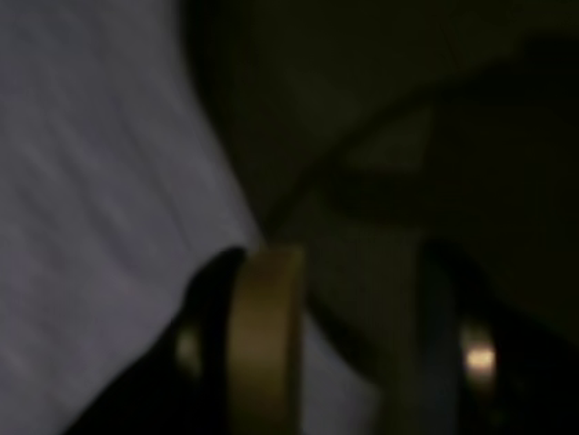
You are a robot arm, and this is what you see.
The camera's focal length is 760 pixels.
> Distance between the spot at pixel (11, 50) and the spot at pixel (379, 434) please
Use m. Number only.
0.132
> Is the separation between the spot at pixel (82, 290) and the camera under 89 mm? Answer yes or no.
No
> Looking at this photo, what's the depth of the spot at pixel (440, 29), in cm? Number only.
16.3
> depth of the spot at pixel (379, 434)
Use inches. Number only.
6.8
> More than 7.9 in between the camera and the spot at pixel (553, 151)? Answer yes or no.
No
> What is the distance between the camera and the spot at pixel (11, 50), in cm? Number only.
20.2
